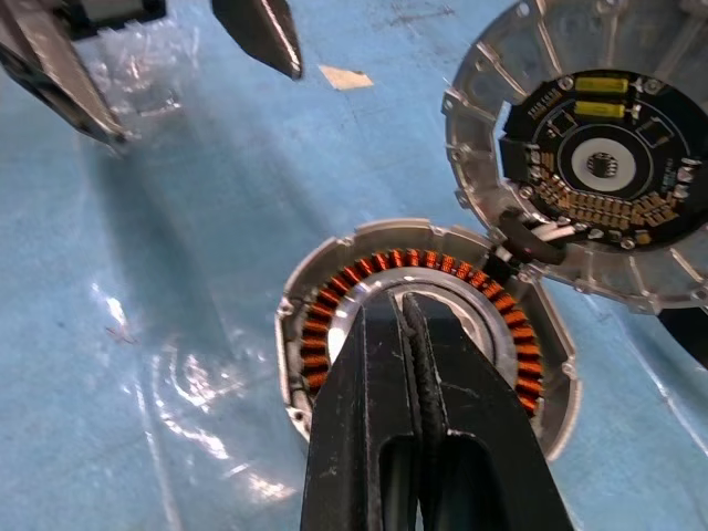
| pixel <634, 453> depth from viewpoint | 152 mm |
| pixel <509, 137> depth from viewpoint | 126 mm |
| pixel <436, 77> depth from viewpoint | 278 mm |
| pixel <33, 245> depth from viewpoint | 178 mm |
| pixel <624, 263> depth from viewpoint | 121 mm |
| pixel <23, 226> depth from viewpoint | 183 mm |
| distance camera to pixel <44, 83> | 106 mm |
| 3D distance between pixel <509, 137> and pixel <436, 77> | 174 mm |
